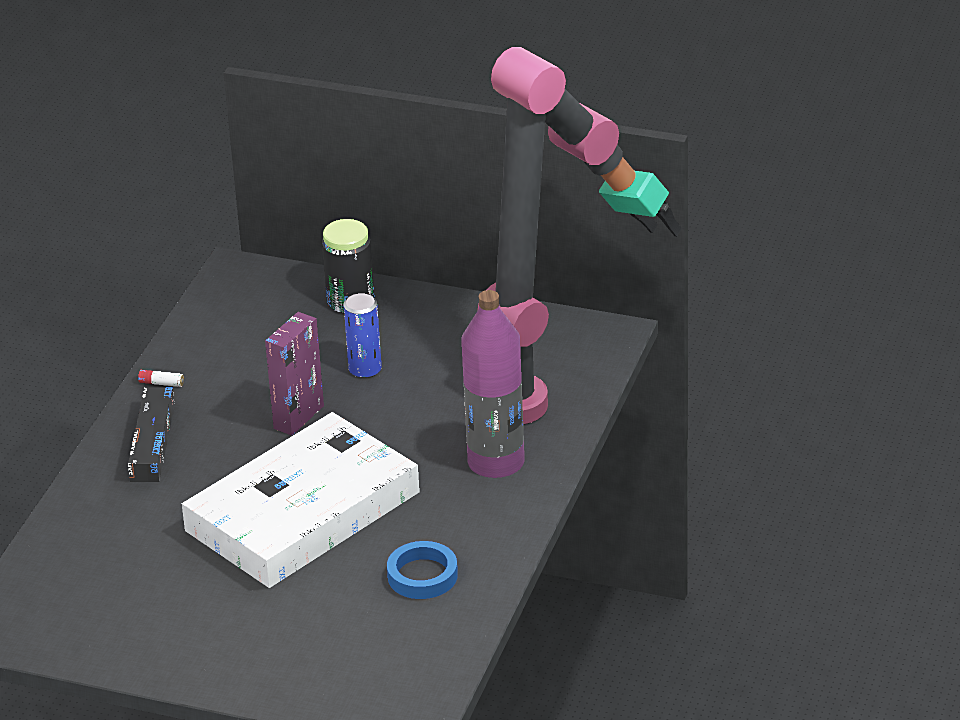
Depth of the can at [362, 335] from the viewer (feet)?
Approximately 16.8 feet

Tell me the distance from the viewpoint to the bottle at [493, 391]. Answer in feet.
Approximately 15.9 feet

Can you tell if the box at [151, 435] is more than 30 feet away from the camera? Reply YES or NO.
NO

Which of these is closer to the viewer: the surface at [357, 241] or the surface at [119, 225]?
The surface at [357, 241]

